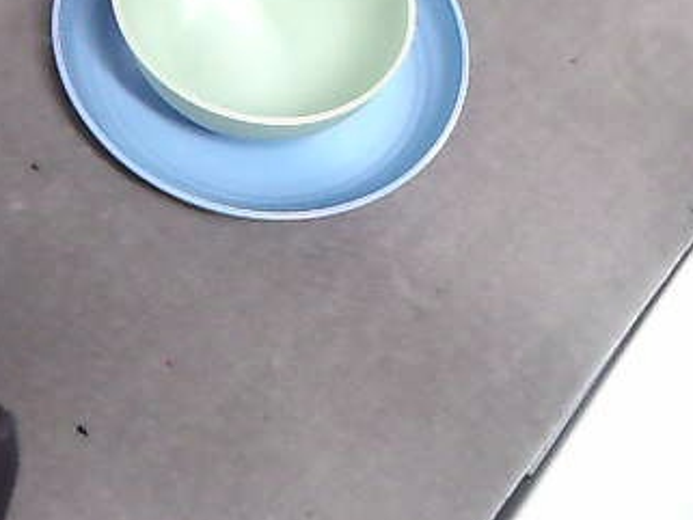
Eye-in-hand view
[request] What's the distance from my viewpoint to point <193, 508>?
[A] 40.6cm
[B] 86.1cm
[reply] A
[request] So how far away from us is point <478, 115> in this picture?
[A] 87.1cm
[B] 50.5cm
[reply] B
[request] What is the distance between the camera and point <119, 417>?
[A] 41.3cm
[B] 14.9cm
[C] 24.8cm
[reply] A
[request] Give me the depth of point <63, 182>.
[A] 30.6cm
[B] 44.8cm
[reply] B
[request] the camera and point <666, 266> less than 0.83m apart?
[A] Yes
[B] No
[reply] A
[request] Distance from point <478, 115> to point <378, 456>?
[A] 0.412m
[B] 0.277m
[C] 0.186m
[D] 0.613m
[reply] C
